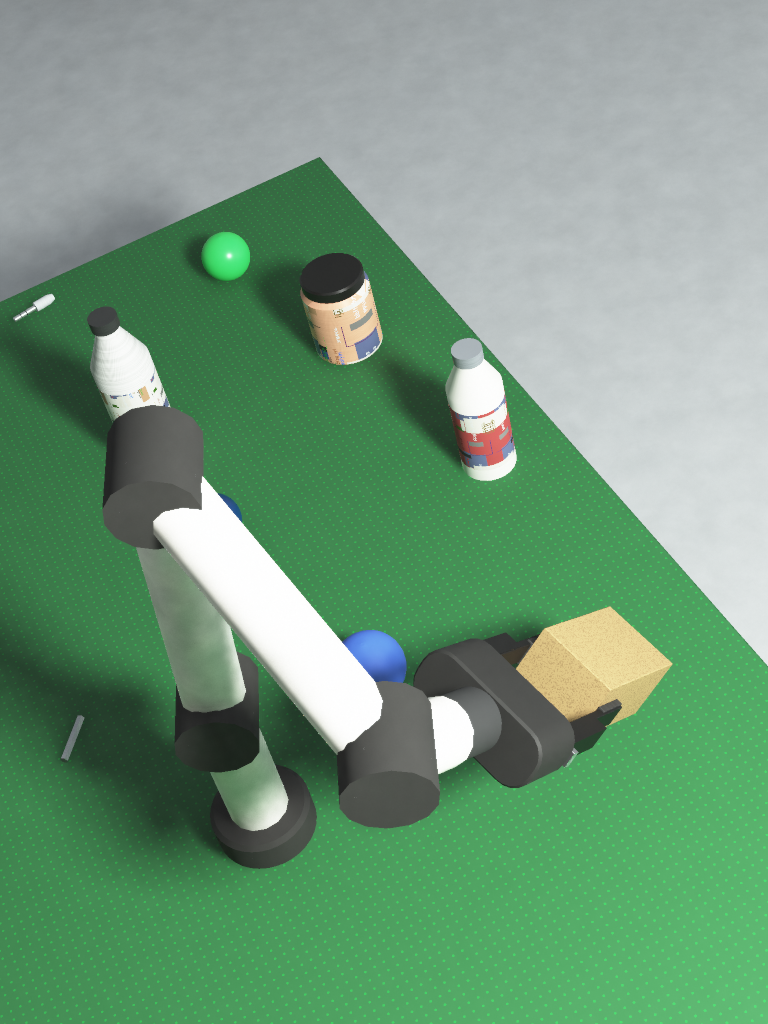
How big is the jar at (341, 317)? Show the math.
True span: about 12.1 cm
Opposite edges: (326, 254), (353, 363)
Span in pixels = sqrt((353 - 326)^2 + (363 - 254)^2) = 112 px
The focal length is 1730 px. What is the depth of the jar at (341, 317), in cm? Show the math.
Distance = focal length * true span / span in pixels = 1730 * 12.1 / 112 = 186.9 cm
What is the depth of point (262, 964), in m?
1.418
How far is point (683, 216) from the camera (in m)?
2.965
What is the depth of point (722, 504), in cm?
251.5
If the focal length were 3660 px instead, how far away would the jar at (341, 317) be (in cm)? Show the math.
Distance = focal length * true span / span in pixels = 3660 * 12.1 / 112 = 395.4 cm
